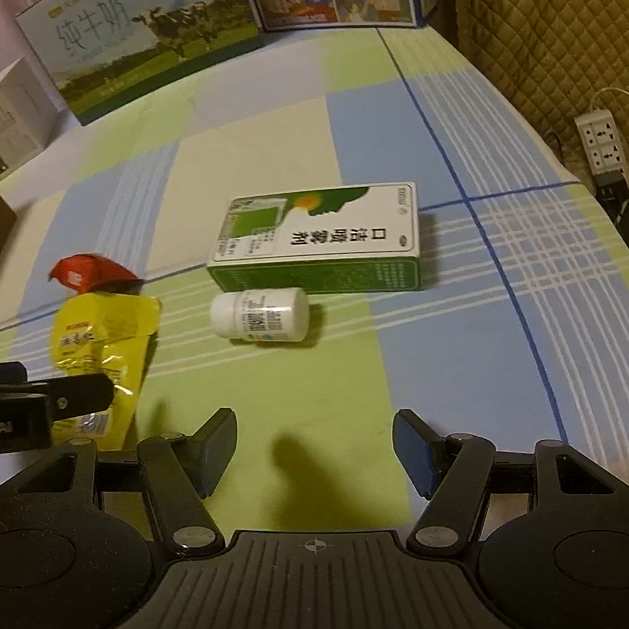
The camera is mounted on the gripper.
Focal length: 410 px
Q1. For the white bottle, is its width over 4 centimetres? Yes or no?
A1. No

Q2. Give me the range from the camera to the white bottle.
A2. It's about 19.9 centimetres away.

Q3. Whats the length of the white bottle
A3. 5.1 centimetres end to end.

